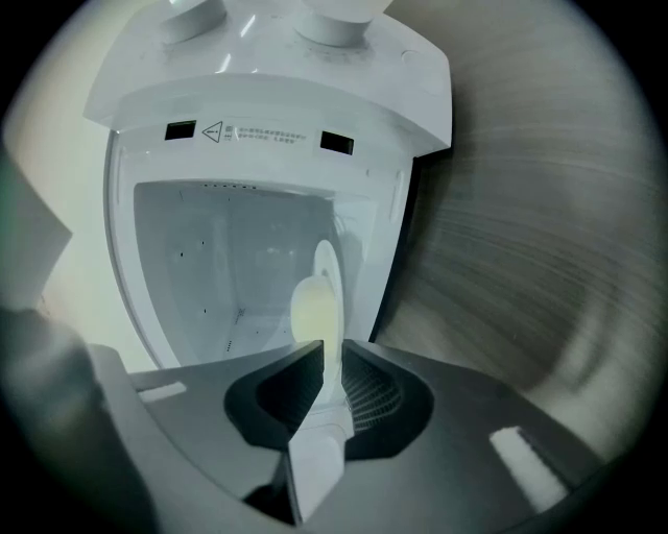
Say which is nearer to the lens: pixel (299, 235) or pixel (306, 181). Answer: Pixel (306, 181)
distance camera pixel (233, 212)
Give it in millimeters. Answer: 280 millimeters
Tell me whether pixel (268, 225) is closer to the camera than pixel (407, 343). Answer: No
distance from camera to pixel (258, 289) in millimeters? Answer: 369 millimeters
Quick one: depth of pixel (377, 126) in millimeters? Answer: 75 millimeters
